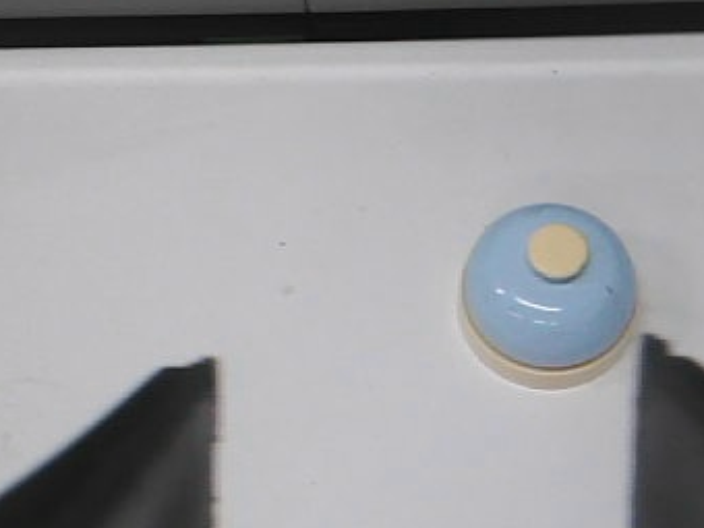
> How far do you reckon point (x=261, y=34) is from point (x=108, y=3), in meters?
0.065 m
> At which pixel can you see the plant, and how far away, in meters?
I can't tell, because I don't see any plant.
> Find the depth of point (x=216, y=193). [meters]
0.403 m
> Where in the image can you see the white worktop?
(x=67, y=218)
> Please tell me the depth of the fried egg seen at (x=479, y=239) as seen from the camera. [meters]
I can't answer that: there isn't a fried egg in the photo.
